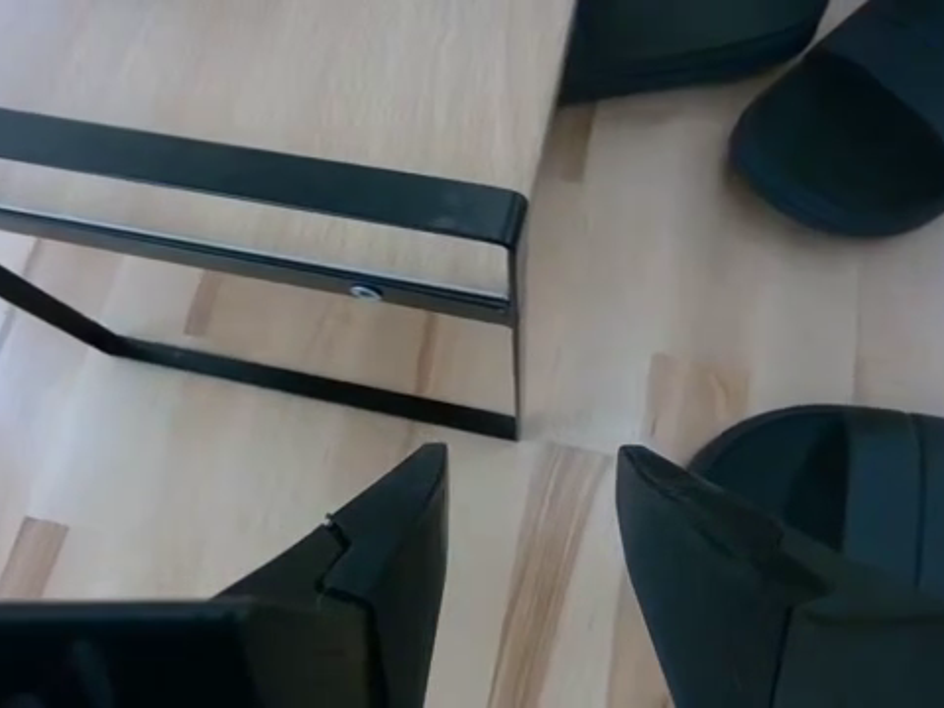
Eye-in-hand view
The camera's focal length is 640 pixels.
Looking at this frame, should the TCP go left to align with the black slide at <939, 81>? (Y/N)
N

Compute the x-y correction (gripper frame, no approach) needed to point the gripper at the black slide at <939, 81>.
7.2 in right / 2.9 in up

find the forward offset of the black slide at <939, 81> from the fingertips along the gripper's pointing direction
7.5 in

